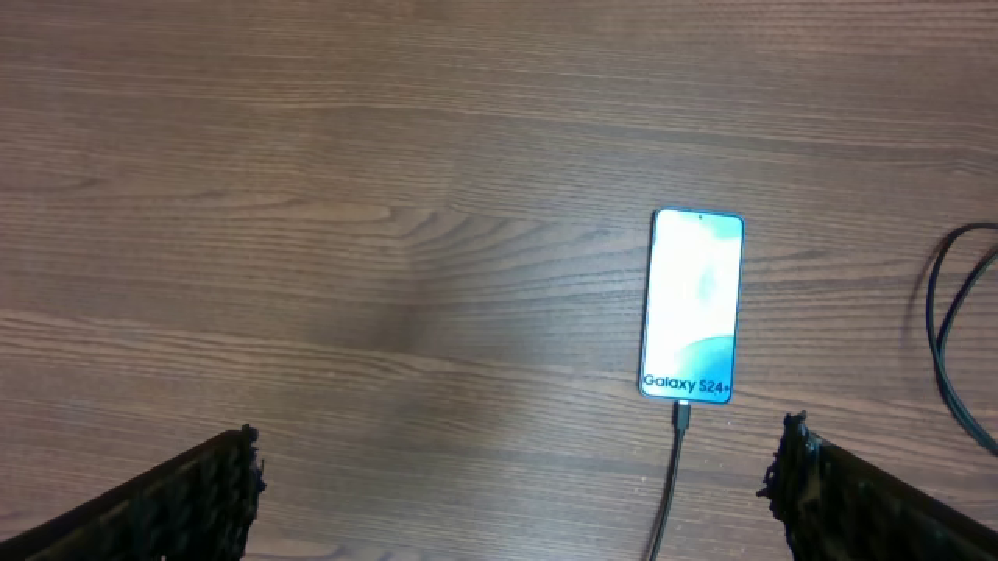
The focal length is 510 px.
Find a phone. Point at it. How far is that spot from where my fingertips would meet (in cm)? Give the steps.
Where the fingertips would meet: pixel (495, 460), depth ≈ 9.5 cm
Phone: pixel (697, 236), depth ≈ 42.2 cm
Forward = object depth − fingertip depth = 42.2 − 9.5 = 32.7 cm
Right of the fingertips ≈ 16.6 cm
Down from the fingertips ≈ -7.2 cm
Total distance = √(forward² + right² + down²) = √(32.7² + 16.6² + (-7.2)²) = 37.4 cm
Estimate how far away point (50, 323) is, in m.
0.43
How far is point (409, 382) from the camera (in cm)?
42.4
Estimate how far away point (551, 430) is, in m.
0.42
